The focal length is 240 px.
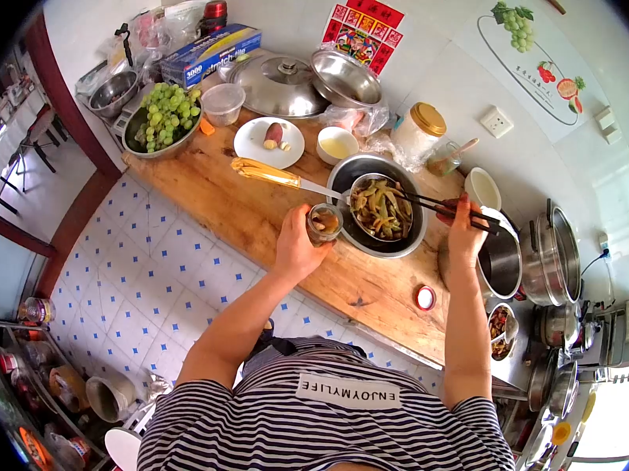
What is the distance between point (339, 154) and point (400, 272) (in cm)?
32.9

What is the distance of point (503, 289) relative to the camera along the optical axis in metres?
0.562

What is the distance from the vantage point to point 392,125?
0.710 meters

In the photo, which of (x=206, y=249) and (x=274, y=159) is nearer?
(x=274, y=159)

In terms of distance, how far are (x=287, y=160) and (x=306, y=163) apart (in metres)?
0.049

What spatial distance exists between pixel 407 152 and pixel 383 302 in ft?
1.477

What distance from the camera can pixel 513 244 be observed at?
0.569 metres

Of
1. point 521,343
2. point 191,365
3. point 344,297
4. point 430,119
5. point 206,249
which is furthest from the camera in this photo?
point 206,249

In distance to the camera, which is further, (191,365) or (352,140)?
(352,140)

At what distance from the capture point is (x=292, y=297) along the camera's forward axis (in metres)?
1.340

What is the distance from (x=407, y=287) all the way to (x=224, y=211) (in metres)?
0.471

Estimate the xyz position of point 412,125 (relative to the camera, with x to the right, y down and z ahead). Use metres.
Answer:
(0.285, -0.328, 0.617)

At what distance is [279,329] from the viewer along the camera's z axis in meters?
1.264

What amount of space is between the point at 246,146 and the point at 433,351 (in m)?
0.707

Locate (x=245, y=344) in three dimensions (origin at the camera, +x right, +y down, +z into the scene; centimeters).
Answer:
(-10.5, 16.3, 32.8)

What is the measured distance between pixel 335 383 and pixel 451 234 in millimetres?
285

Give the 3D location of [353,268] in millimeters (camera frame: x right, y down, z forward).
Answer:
(87, 76, 540)

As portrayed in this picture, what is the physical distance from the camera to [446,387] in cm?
28.6

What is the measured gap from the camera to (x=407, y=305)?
0.547 m

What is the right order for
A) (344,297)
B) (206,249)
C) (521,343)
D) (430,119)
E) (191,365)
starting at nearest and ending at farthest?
(191,365) < (344,297) < (430,119) < (521,343) < (206,249)

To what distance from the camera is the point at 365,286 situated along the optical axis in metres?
0.535

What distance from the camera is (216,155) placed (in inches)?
21.48

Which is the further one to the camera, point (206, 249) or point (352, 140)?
point (206, 249)
